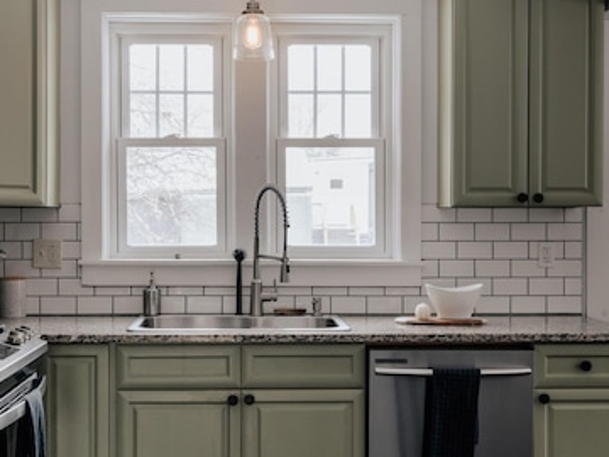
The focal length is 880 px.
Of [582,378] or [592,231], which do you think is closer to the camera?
[582,378]

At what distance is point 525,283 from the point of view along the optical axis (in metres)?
3.90

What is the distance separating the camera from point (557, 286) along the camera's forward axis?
3911mm

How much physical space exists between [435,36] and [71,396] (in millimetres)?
2120

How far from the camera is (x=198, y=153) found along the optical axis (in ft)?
12.8

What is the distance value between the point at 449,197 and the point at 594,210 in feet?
2.26

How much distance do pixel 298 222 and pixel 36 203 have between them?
1144 millimetres

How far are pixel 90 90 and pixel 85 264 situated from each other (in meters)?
0.74

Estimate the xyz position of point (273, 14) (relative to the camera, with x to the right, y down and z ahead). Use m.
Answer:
(-0.14, -0.93, 3.83)

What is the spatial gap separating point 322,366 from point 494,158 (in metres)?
1.14

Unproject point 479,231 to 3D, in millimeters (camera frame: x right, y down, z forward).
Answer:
(761, 11, 3895)

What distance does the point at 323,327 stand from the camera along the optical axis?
12.0 ft

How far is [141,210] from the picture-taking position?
3904mm

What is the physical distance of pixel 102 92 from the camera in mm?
3744

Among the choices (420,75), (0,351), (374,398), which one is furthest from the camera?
(420,75)

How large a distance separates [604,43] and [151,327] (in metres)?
2.22

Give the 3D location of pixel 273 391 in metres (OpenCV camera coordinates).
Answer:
(-0.11, 0.59, 3.17)

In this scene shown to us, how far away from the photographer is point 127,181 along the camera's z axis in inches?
153

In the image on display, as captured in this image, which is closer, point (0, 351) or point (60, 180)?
point (0, 351)

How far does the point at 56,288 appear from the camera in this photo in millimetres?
3742

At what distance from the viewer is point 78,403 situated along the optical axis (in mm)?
3130

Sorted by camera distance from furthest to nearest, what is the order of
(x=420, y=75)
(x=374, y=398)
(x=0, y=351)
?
1. (x=420, y=75)
2. (x=374, y=398)
3. (x=0, y=351)
